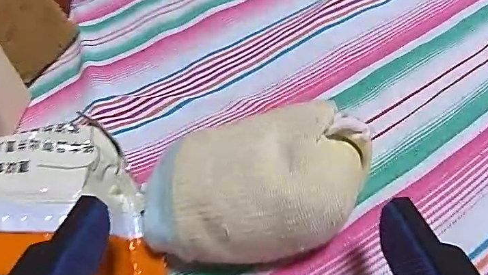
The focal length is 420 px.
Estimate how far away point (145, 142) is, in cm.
20.2
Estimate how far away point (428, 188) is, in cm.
14.6
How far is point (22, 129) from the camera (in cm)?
23.5
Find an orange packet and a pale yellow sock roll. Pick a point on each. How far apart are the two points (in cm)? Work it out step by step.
Orange packet: at (39, 221), depth ≈ 12.7 cm
Pale yellow sock roll: at (258, 187), depth ≈ 12.4 cm
Difference across the image ≈ 7.6 cm
Depth difference = 12.7 − 12.4 = 0.3 cm
Straight-line distance = √(difference across the image² + depth difference²) = √(7.6² + 0.3²) = 7.6 cm
